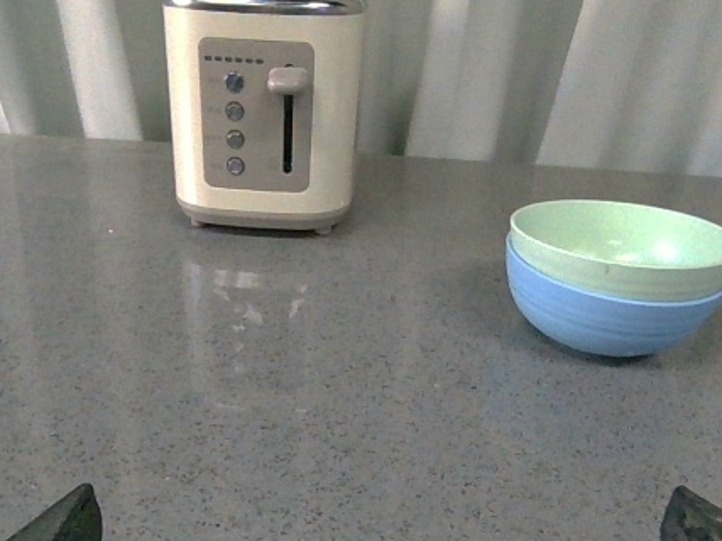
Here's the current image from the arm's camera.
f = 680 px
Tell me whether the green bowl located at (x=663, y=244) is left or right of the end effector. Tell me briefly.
Relative to my fingers, the green bowl located at (x=663, y=244) is on my right.
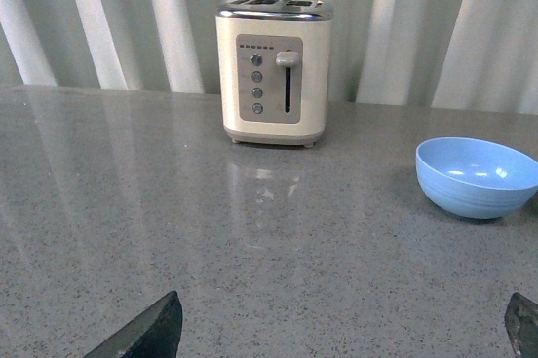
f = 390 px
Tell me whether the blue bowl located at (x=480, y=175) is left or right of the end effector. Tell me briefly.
Relative to my fingers, the blue bowl located at (x=480, y=175) is on my right.
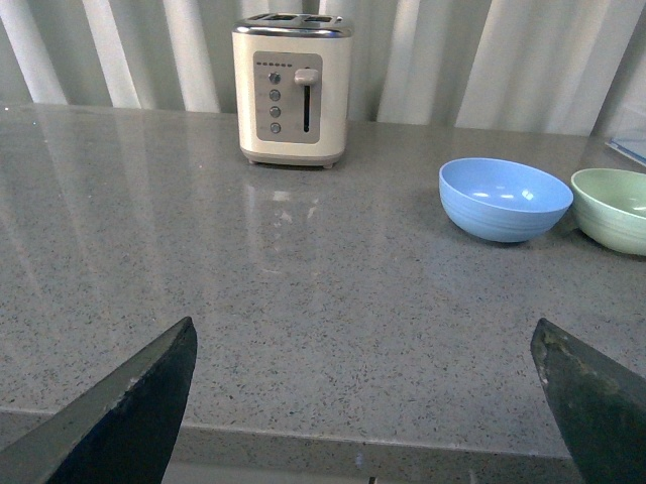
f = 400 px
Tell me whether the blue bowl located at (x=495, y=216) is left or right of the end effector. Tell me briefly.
Relative to my fingers, the blue bowl located at (x=495, y=216) is on my right.
